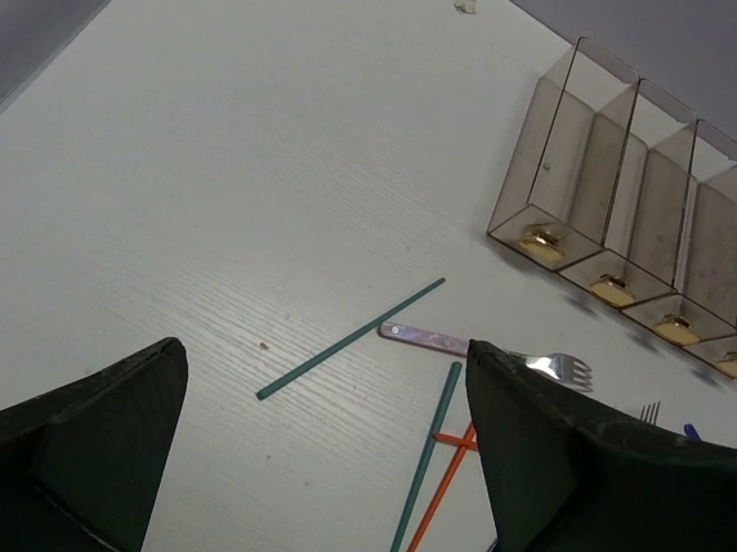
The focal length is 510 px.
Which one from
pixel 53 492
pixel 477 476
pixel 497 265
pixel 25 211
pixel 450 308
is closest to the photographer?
pixel 53 492

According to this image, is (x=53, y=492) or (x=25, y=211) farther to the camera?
(x=25, y=211)

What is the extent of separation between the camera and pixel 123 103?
0.397 metres

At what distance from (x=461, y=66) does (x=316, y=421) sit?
1.284 ft

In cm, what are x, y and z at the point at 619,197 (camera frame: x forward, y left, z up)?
(55.9, -26.9, 8.4)

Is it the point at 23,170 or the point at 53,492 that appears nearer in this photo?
the point at 53,492

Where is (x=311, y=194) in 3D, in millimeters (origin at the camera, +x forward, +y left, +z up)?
(429, 49, 68)

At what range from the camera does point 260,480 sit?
34.4 centimetres

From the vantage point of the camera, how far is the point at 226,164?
0.411 metres

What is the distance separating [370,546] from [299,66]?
40.9 centimetres

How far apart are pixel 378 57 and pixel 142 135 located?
0.240 m

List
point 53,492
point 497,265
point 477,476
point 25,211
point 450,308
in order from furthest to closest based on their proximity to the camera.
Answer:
point 497,265
point 450,308
point 477,476
point 25,211
point 53,492

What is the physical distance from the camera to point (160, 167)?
15.40 inches

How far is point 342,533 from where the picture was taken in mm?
353

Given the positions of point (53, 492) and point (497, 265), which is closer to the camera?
point (53, 492)

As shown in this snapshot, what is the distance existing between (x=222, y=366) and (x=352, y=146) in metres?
0.227

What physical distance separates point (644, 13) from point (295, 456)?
571 mm

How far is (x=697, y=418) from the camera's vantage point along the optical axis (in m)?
0.503

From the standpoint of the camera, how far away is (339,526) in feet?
1.159

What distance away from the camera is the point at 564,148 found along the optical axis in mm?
553

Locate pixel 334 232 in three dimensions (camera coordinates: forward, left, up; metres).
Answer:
(0.426, 0.029, 0.036)

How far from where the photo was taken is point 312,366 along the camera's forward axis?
1.252 feet

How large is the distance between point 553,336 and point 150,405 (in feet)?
1.371
